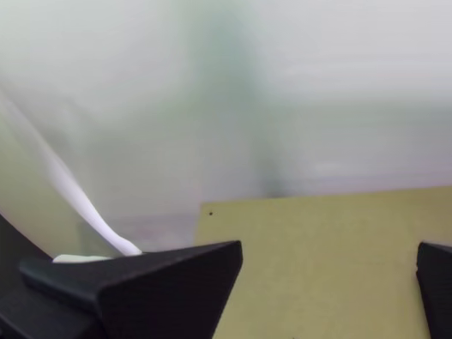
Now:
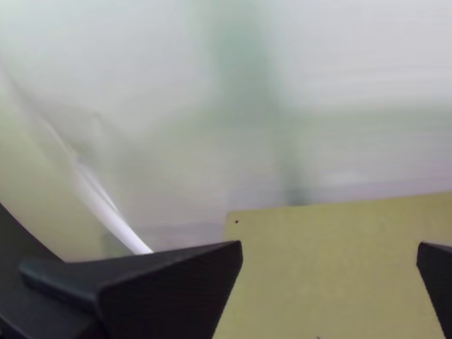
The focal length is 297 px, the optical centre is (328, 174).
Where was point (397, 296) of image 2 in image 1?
[378, 296]
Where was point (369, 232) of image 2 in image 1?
[349, 227]
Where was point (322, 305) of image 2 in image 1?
[299, 304]
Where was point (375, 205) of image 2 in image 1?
[356, 199]
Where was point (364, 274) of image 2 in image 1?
[344, 272]
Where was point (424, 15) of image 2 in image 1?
[415, 1]
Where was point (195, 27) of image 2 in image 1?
[170, 6]
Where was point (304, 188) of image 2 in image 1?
[282, 179]
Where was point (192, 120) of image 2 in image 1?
[166, 106]
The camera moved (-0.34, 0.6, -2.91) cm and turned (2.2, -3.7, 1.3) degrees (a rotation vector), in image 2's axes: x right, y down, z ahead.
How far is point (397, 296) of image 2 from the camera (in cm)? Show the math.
Match in image 1: (378, 296)
Lens distortion: too large to triangulate
Depth by eye ≈ 44.7 cm
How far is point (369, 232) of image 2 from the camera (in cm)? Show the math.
Match in image 1: (349, 227)
Lens distortion: small
Corrected for the turn = (349, 227) rotated by (-2.2, 3.7, -1.3) degrees = (370, 239)
Parallax in y = 239 − 232 = 7 px, too small to triangulate
Depth by eye ≈ 53.5 cm
